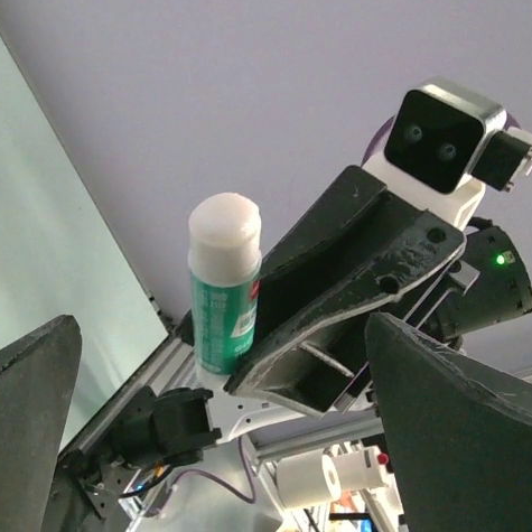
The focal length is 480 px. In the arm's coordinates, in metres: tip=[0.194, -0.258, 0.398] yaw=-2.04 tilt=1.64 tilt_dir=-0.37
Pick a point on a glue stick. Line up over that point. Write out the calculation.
Glue stick: pixel (224, 258)
Going straight down, the gripper lands at: (224, 325)
Offset right in the image ≈ -0.029 m
Offset up in the image ≈ -0.008 m, ignoring height (the point only appears above the landing spot because of the viewpoint)
Image right, in the arm's axes = (cos(yaw), sin(yaw)) = (cos(-2.04), sin(-2.04)) = (-0.452, -0.892)
Image up, in the arm's axes = (-sin(yaw), cos(yaw)) = (0.892, -0.452)
Move = offset right × image right + offset up × image up = -0.029 × (-0.452, -0.892) + (-0.008) × (0.892, -0.452) = (0.006, 0.029) m
Goal = tip + move = (0.194, -0.258) + (0.006, 0.029) = (0.200, -0.229) m
Length of the move = √(0.006² + 0.029²) = 0.030 m
Lined up before the move (within 0.02 m)? 0.030 ≥ 0.02, so no
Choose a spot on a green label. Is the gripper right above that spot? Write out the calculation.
Green label: pixel (224, 305)
Going straight down, the gripper lands at: (224, 325)
Offset right in the image ≈ -0.015 m
Offset up in the image ≈ -0.008 m, ignoring height (the point only appears above the landing spot because of the viewpoint)
Image right, in the arm's axes = (cos(yaw), sin(yaw)) = (cos(-2.04), sin(-2.04)) = (-0.452, -0.892)
Image up, in the arm's axes = (-sin(yaw), cos(yaw)) = (0.892, -0.452)
Move = offset right × image right + offset up × image up = -0.015 × (-0.452, -0.892) + (-0.008) × (0.892, -0.452) = (0.000, 0.017) m
Goal = tip + move = (0.194, -0.258) + (0.000, 0.017) = (0.194, -0.241) m
Length of the move = √(0.000² + 0.017²) = 0.017 m
Lined up (within 0.02 m)? 0.017 < 0.02, so yes
